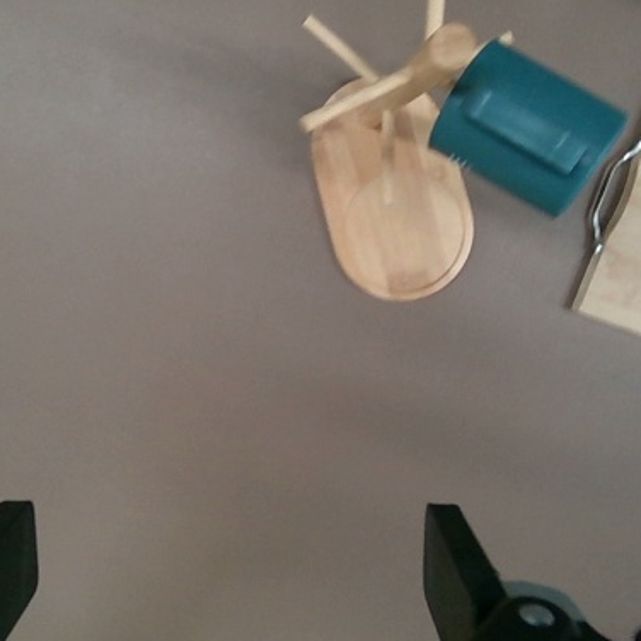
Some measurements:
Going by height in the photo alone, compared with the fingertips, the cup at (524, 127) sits higher.
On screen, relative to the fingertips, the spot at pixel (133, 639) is lower.
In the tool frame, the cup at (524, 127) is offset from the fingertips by 15 centimeters to the right, 14 centimeters up and 22 centimeters forward.
